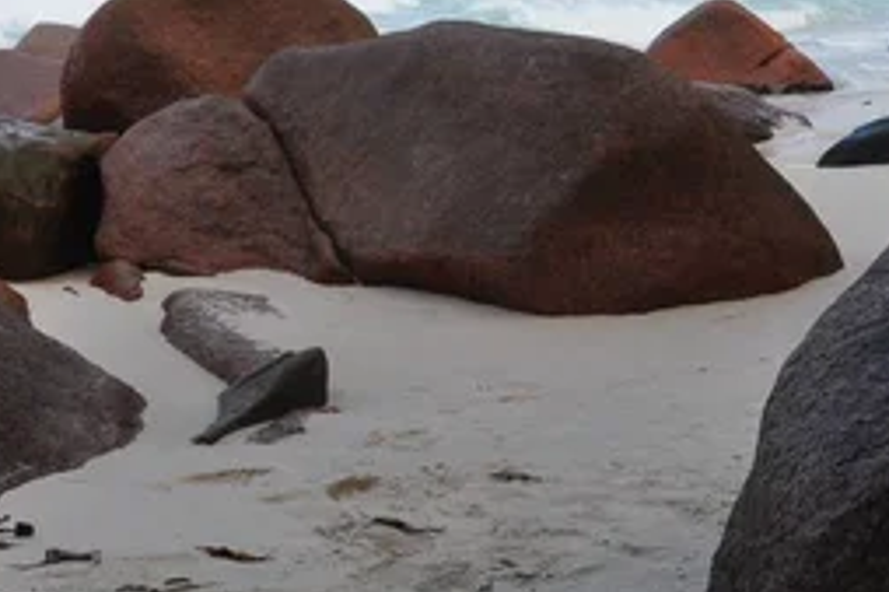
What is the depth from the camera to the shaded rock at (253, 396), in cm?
404.7
